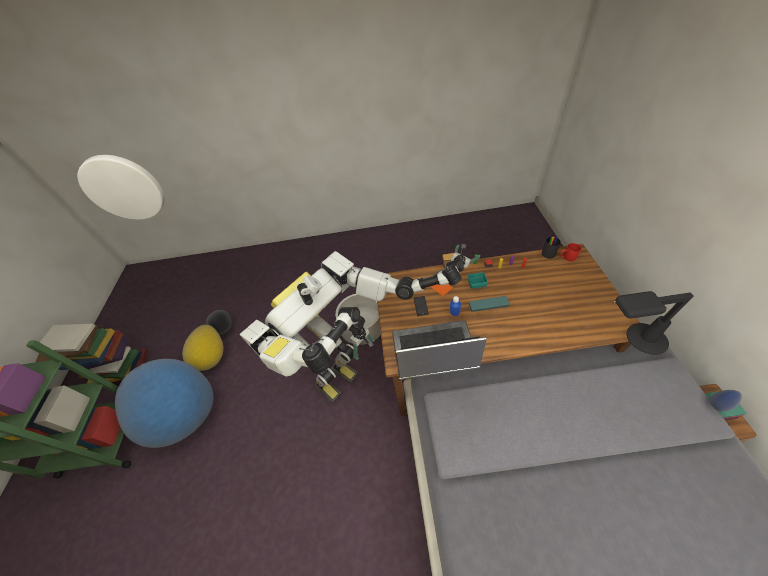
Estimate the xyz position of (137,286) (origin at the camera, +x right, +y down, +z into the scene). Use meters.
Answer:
(-2.739, -0.017, 3.696)

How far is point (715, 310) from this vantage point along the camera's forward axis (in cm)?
193.4

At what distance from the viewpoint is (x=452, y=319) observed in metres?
2.067

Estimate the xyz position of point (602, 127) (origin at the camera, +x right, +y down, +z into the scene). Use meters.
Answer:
(1.725, -1.267, 2.627)

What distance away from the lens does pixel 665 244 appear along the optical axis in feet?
7.242

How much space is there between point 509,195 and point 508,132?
760 millimetres

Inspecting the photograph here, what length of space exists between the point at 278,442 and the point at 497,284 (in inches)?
76.67

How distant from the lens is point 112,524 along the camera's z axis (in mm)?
2244

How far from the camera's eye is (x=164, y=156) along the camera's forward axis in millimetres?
3031

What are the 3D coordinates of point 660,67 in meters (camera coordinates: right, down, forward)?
(1.704, -1.359, 2.049)

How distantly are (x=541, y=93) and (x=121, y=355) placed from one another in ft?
14.020

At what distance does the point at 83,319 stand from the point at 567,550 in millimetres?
4300

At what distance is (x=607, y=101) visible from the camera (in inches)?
99.67

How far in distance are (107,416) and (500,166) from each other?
402.4cm

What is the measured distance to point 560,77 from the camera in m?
2.877

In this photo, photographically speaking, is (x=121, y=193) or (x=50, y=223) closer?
(x=121, y=193)

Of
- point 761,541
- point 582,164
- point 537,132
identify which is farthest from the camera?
point 537,132

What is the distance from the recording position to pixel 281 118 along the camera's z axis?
288.9 centimetres

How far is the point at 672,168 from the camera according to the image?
207.2cm

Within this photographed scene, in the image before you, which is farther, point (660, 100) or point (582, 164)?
point (582, 164)

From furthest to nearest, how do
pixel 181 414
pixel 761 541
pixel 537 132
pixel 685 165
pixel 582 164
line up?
1. pixel 537 132
2. pixel 582 164
3. pixel 181 414
4. pixel 685 165
5. pixel 761 541

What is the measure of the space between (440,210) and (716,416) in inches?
111.64

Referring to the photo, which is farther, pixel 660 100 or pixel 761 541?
pixel 660 100
